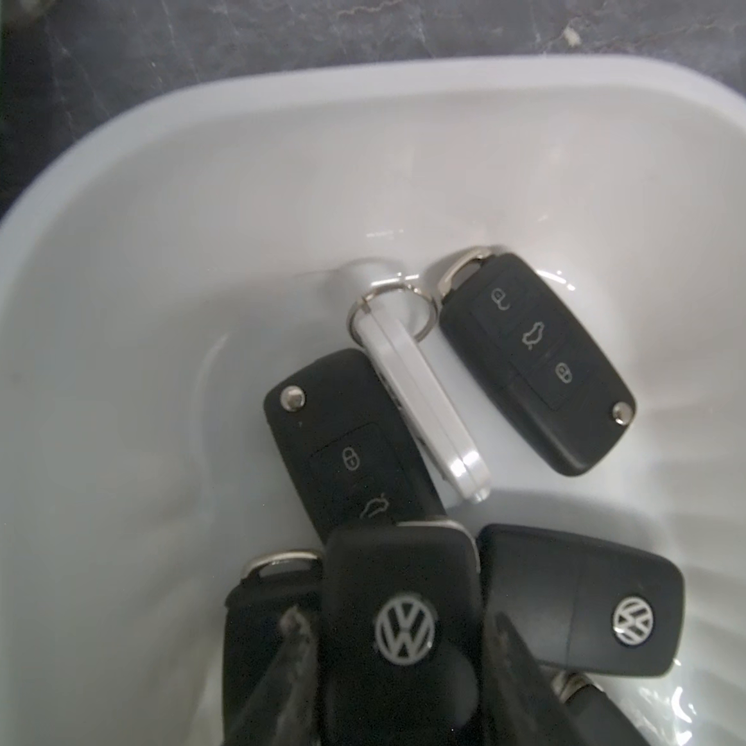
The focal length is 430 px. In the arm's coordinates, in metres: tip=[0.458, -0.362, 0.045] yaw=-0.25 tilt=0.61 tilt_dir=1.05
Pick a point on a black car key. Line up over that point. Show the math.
Black car key: pixel (401, 633)
Spot straight below the gripper: (399, 633)
Error right in the image ≈ -0.002 m
Error up in the image ≈ 0.005 m
Image right, in the arm's axes = (cos(yaw), sin(yaw)) = (cos(-0.25), sin(-0.25)) = (0.969, -0.247)
Image up, in the arm's axes = (-sin(yaw), cos(yaw)) = (0.247, 0.969)
Move = error right * image right + error up * image up = -0.002 * (0.969, -0.247) + 0.005 * (0.247, 0.969) = (-0.001, 0.005) m
New position = tip + move = (0.458, -0.362) + (-0.001, 0.005) = (0.457, -0.357) m
Distance to move = sqrt((-0.001)^2 + 0.005^2) = 0.005 m
Lined up already (within 0.02 m)? 0.005 < 0.02, so yes
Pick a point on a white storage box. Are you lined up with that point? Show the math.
White storage box: pixel (389, 78)
Spot straight below the gripper: (399, 633)
Error right in the image ≈ -0.007 m
Error up in the image ≈ 0.099 m
Image right, in the arm's axes = (cos(yaw), sin(yaw)) = (cos(-0.25), sin(-0.25)) = (0.969, -0.247)
Image up, in the arm's axes = (-sin(yaw), cos(yaw)) = (0.247, 0.969)
Move = error right * image right + error up * image up = -0.007 * (0.969, -0.247) + 0.099 * (0.247, 0.969) = (0.018, 0.098) m
New position = tip + move = (0.458, -0.362) + (0.018, 0.098) = (0.476, -0.264) m
Distance to move = sqrt(0.018^2 + 0.098^2) = 0.100 m
Lined up (within 0.02 m)? 0.100 >= 0.02, so no
